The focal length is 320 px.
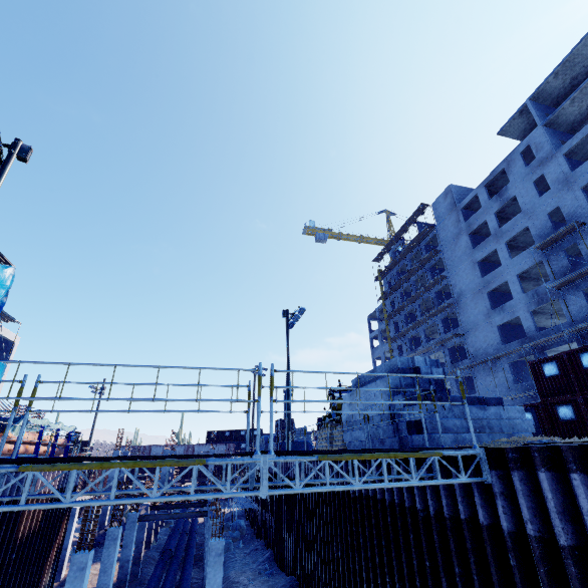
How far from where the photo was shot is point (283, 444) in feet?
85.2

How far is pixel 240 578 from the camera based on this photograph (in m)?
18.4

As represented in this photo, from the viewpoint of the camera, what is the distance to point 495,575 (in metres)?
5.26

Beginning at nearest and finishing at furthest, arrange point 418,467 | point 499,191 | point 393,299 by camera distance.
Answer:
1. point 418,467
2. point 499,191
3. point 393,299

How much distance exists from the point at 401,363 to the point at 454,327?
36336 mm

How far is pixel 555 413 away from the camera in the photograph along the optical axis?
19.4 meters

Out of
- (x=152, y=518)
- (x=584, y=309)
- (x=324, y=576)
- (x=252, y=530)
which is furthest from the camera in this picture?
(x=252, y=530)

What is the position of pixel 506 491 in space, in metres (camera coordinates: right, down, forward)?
(3.63, 3.37, 5.32)

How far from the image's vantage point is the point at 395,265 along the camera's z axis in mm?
54165

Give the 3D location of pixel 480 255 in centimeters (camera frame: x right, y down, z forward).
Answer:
(2172, -445, 3691)

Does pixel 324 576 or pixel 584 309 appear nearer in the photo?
pixel 324 576

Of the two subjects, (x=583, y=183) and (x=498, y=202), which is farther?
(x=498, y=202)

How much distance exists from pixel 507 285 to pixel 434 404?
34347 mm

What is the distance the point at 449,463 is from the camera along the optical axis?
674cm

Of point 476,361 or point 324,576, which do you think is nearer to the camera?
point 324,576

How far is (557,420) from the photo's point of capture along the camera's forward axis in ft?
63.3

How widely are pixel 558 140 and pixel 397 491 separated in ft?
123

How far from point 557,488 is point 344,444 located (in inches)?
430

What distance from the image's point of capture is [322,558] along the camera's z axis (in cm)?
1271

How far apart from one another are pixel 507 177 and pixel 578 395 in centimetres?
2815

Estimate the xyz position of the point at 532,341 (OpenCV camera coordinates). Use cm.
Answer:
(2251, 453, 2961)

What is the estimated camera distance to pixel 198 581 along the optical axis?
21.3 metres

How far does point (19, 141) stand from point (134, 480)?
14.9 m
